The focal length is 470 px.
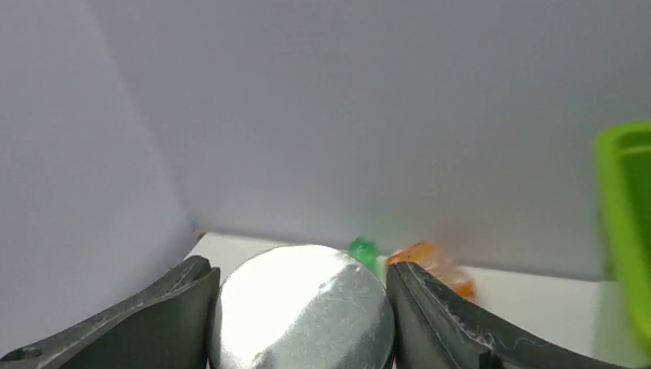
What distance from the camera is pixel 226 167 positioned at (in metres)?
0.970

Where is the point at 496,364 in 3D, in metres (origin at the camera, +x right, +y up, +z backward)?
(0.024, -0.026, -0.066)

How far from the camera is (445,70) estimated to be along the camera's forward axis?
690 mm

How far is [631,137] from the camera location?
1.598ft

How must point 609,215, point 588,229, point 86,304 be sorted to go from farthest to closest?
point 86,304, point 588,229, point 609,215

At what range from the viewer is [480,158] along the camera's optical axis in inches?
29.48

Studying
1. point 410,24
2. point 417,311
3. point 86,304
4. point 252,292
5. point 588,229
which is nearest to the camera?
point 417,311

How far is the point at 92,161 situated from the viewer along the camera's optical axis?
34.82 inches

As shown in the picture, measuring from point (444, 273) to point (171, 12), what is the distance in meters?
0.639

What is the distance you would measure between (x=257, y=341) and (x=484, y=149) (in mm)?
679

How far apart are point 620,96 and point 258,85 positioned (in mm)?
542

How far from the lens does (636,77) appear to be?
0.606 metres

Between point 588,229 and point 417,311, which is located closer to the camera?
point 417,311

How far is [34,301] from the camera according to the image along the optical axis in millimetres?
782

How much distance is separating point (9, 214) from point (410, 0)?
70.2 centimetres

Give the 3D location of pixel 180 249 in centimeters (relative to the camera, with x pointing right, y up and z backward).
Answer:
(-35.3, -16.0, -112.7)

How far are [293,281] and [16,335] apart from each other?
837 millimetres

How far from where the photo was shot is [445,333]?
0.087 m

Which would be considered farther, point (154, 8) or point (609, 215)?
point (154, 8)

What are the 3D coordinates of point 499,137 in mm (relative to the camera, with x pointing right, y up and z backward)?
(262, 70, -718)

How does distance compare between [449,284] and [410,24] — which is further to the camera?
[449,284]

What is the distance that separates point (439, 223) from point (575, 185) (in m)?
0.229

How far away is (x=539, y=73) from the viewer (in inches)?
25.43
